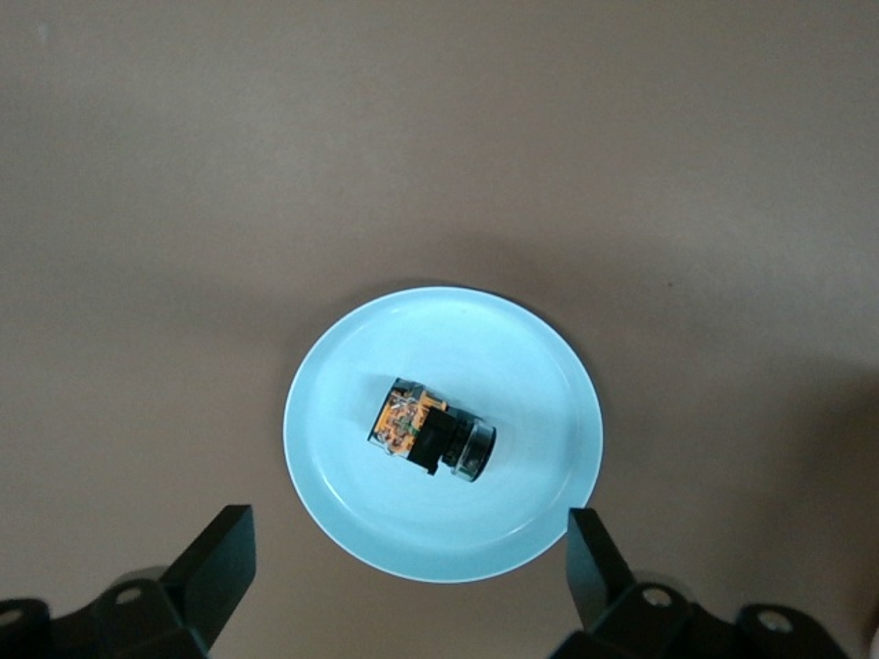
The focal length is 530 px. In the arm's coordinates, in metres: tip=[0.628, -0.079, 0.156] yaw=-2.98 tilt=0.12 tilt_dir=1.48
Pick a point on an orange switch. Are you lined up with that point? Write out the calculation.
Orange switch: pixel (431, 431)
Going straight down, the gripper lands at: (433, 387)
Error right in the picture ~ 0.000 m
Error up in the picture ~ -0.018 m
Picture right, in the arm's axes = (cos(yaw), sin(yaw)) = (cos(-2.98), sin(-2.98)) = (-0.987, -0.161)
Picture up, in the arm's axes = (-sin(yaw), cos(yaw)) = (0.161, -0.987)
Move = error right * picture right + error up * picture up = 0.000 * (-0.987, -0.161) + (-0.018) * (0.161, -0.987) = (-0.003, 0.018) m
Goal = tip + move = (0.628, -0.079) + (-0.003, 0.018) = (0.625, -0.061) m
Distance to move = sqrt((-0.003)**2 + 0.018**2) = 0.018 m
Lined up (within 0.02 m)? 0.018 < 0.02, so yes
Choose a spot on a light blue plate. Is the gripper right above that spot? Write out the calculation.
Light blue plate: pixel (522, 356)
Going straight down, the gripper lands at: (433, 387)
Error right in the picture ~ 0.052 m
Error up in the picture ~ 0.019 m
Picture right, in the arm's axes = (cos(yaw), sin(yaw)) = (cos(-2.98), sin(-2.98)) = (-0.987, -0.161)
Picture up, in the arm's axes = (-sin(yaw), cos(yaw)) = (0.161, -0.987)
Move = error right * picture right + error up * picture up = 0.052 * (-0.987, -0.161) + 0.019 * (0.161, -0.987) = (-0.048, -0.027) m
Goal = tip + move = (0.628, -0.079) + (-0.048, -0.027) = (0.580, -0.106) m
Distance to move = sqrt((-0.048)**2 + (-0.027)**2) = 0.055 m
Lined up (within 0.02 m)? 0.055 >= 0.02, so no
